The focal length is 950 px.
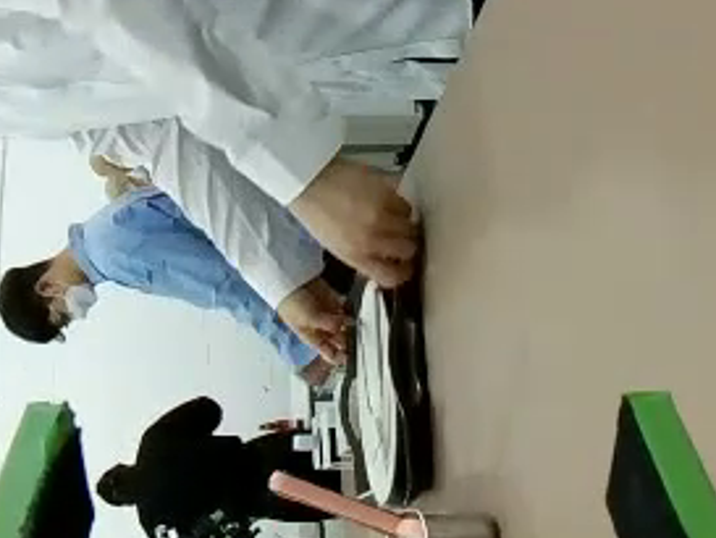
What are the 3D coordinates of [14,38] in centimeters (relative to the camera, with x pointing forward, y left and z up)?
(84.7, 32.8, 21.4)

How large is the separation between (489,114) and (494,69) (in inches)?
1.30

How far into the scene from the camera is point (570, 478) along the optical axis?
0.53 metres

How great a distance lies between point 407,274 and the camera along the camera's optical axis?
0.93 m

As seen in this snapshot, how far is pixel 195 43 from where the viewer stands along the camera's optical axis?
2.485 ft

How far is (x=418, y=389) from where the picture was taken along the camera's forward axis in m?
0.94

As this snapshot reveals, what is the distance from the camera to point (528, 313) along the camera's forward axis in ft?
1.97

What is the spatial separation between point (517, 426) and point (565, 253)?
0.15 metres

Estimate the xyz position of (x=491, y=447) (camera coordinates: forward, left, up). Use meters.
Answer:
(0.695, -0.098, -0.133)

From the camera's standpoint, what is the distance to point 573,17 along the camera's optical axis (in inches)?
19.80

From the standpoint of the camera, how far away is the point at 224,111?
771 millimetres

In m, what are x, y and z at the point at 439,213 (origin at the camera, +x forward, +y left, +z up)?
(0.840, -0.072, 0.048)

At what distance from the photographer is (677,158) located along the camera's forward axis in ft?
1.28

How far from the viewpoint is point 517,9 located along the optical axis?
1.954 feet
